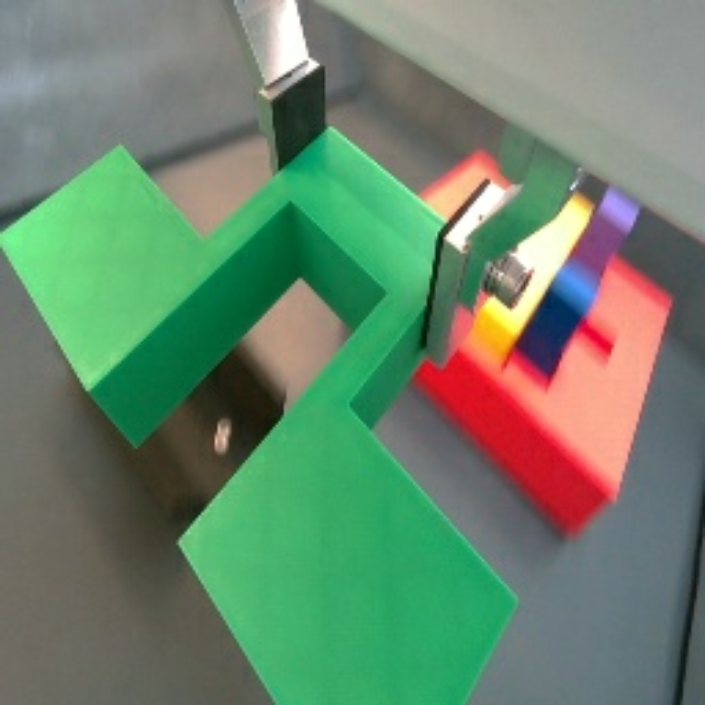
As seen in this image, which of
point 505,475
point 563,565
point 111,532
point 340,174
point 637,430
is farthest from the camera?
point 637,430

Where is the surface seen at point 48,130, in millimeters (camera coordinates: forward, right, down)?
(373, -260, -146)

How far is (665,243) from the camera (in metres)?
0.474

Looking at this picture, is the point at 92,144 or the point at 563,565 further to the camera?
the point at 92,144

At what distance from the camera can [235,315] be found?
151 millimetres

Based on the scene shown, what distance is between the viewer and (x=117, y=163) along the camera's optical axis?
0.155 m

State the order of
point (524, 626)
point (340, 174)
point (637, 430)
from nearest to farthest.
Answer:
point (340, 174), point (524, 626), point (637, 430)

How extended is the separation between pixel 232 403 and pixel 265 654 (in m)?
0.226

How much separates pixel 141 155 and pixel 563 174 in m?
0.437

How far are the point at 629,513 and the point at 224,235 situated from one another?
372 mm

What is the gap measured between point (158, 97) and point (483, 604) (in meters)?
0.474

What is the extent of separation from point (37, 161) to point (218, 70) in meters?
0.209

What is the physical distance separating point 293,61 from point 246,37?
17 mm

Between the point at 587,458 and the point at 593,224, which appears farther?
the point at 593,224

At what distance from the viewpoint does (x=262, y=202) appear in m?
0.148

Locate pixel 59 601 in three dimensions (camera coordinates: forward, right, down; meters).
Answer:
(0.229, -0.154, 0.101)

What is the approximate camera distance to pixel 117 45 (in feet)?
1.361

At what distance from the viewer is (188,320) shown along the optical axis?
0.137m

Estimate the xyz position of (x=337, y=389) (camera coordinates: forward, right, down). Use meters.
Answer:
(0.118, -0.002, 0.008)

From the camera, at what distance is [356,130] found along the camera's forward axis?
59.5 cm

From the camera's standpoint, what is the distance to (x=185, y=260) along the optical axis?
138mm

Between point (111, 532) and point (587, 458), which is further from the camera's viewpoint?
point (587, 458)

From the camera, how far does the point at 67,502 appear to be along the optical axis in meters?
0.256
